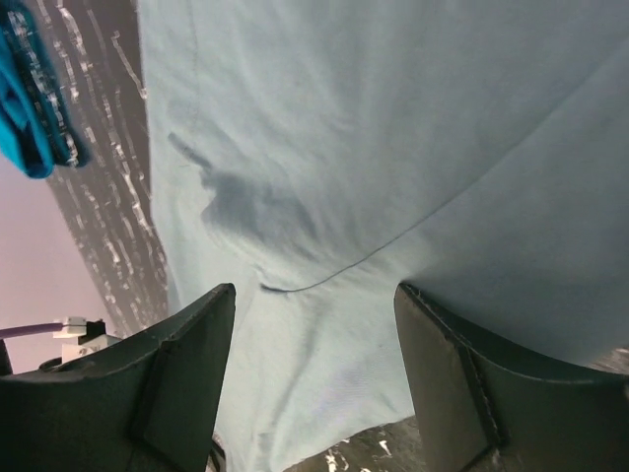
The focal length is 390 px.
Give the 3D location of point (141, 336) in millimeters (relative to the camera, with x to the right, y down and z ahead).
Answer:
(-42, 25, 94)

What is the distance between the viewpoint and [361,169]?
150 millimetres

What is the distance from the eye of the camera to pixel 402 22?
0.384 ft

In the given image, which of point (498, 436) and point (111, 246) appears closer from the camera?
point (498, 436)

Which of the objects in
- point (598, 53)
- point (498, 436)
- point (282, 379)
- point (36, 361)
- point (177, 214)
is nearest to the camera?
point (498, 436)

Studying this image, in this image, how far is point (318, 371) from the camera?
231mm

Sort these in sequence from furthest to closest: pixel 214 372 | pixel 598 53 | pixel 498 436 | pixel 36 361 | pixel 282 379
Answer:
pixel 36 361 → pixel 282 379 → pixel 214 372 → pixel 598 53 → pixel 498 436

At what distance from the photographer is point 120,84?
281 mm

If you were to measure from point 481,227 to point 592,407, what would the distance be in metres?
0.086

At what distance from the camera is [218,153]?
0.698 feet

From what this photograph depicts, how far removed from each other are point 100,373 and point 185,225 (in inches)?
8.99

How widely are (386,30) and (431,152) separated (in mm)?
41

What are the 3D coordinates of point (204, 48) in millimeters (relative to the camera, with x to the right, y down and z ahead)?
(-53, -91, 187)

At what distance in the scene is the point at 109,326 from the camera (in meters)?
0.861

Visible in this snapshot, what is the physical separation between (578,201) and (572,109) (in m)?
0.025

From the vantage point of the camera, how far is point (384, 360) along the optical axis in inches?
7.44

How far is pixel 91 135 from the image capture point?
0.380 metres

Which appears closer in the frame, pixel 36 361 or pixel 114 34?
pixel 114 34

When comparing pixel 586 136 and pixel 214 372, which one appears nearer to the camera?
pixel 586 136

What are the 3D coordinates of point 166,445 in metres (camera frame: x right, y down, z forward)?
(-0.032, 0.045, 0.082)

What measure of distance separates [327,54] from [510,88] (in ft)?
0.213

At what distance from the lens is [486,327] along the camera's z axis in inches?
5.45

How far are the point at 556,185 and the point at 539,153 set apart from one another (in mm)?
10
